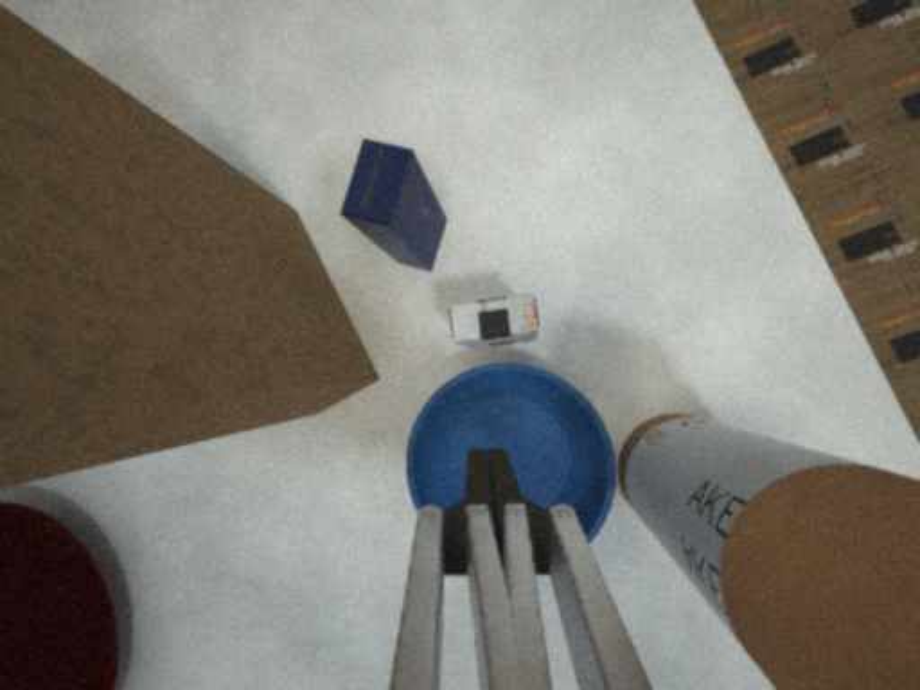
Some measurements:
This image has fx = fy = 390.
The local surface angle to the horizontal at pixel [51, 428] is 90°.
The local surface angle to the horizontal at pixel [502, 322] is 0°.
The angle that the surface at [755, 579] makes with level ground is 90°.
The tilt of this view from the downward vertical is 9°.
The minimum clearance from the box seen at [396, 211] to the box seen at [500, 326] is 1.5 inches.
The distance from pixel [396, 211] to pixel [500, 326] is 2.5 inches.
